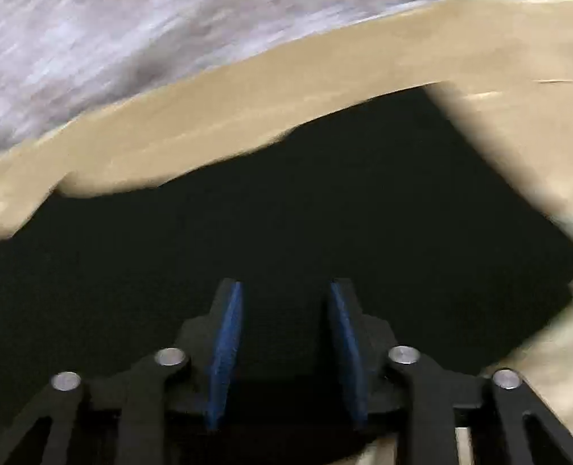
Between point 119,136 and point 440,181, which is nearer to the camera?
point 440,181

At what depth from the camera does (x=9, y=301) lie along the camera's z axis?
20.8cm

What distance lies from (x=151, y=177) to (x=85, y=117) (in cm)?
26.9

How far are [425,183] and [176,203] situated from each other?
157 millimetres

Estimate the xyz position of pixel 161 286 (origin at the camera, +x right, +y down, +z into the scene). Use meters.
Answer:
(-0.069, 0.031, 0.185)

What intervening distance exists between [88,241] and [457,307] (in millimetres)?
237

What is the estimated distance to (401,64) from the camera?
30.0 centimetres

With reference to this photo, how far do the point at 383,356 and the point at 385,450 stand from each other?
0.064 metres

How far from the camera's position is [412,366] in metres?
0.076

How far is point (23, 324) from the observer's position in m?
0.190

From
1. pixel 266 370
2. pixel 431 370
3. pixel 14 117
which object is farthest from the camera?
pixel 14 117

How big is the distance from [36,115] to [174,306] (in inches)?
20.27

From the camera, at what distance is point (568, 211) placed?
0.472 feet

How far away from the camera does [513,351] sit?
118 mm

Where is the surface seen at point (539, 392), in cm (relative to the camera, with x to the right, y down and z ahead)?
(10.4, 7.0, 10.6)

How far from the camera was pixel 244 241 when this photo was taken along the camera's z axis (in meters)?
0.188

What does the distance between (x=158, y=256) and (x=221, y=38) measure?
15.19 inches

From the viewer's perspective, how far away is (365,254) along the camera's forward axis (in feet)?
0.527

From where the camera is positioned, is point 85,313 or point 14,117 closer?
point 85,313

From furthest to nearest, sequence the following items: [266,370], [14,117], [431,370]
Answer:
[14,117], [266,370], [431,370]

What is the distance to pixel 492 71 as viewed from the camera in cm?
25.5

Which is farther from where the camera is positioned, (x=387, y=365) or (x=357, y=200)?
(x=357, y=200)

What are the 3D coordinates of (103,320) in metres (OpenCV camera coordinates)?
(-0.105, 0.053, 0.180)
